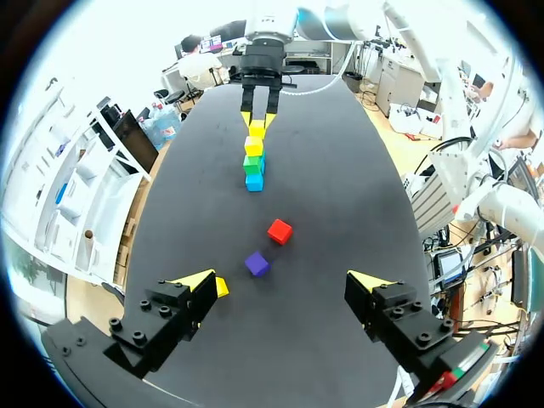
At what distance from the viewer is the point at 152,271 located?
1.008 feet

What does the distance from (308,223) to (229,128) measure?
0.392 metres

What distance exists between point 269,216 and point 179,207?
0.221 m

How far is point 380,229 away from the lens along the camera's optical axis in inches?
12.39

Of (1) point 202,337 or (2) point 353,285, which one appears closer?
(2) point 353,285

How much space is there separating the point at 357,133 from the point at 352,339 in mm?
503

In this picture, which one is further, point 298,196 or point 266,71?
point 298,196

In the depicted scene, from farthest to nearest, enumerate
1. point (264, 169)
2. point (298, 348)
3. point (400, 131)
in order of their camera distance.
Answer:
point (400, 131) → point (264, 169) → point (298, 348)

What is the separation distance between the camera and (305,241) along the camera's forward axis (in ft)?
1.051

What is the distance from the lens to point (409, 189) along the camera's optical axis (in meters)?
0.689

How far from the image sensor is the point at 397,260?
280mm

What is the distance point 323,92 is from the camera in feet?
1.932

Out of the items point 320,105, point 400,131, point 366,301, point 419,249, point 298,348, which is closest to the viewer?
point 366,301

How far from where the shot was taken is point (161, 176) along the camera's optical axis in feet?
1.455

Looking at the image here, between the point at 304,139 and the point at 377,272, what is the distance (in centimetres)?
36.4

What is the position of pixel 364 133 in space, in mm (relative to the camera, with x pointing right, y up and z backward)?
(246, 218, -452)

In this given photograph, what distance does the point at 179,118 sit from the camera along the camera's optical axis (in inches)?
71.22

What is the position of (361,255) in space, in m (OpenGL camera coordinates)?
(0.149, -0.086, -0.296)

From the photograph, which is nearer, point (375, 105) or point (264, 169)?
point (264, 169)

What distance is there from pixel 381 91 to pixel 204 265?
2456 mm

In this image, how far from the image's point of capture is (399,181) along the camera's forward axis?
36.4cm

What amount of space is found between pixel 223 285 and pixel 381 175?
41.3 cm

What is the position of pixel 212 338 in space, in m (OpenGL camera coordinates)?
(-0.123, -0.234, -0.241)
